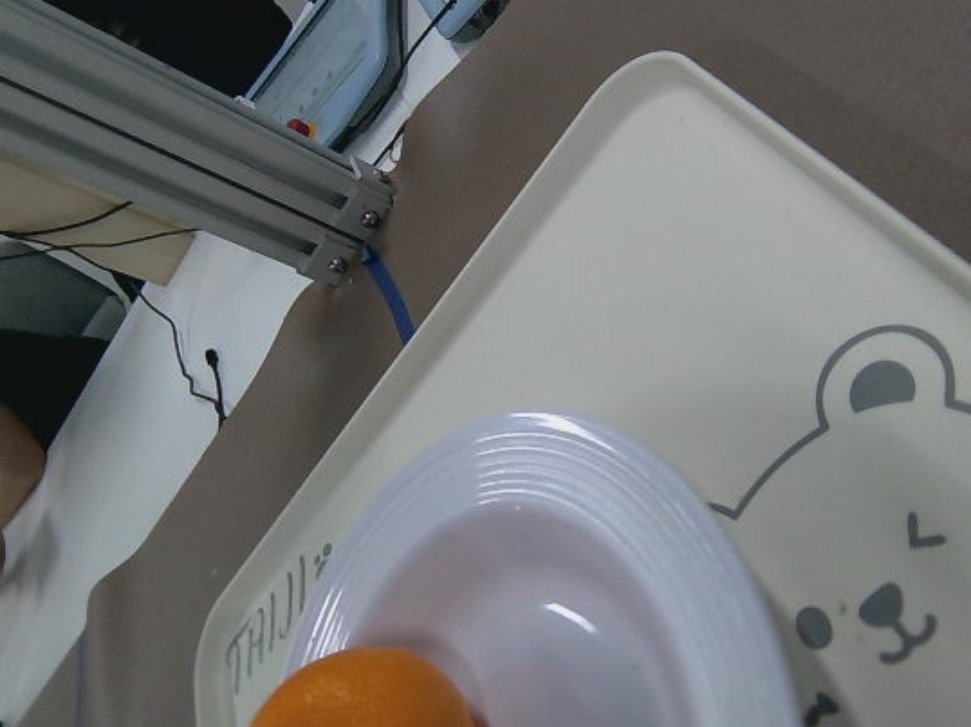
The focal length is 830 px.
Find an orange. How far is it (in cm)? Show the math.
Location: (361, 715)
Edges: (255, 717), (471, 717)
Size in the image = 471 - 255 = 216 px
True size ≈ 6.5 cm
Distance from the camera = focal length · true size / size in the image = 830 · 6.5 / 216 = 25.0 cm
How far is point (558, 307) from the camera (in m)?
0.323
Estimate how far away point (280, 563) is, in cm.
42.2
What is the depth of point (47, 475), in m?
1.275
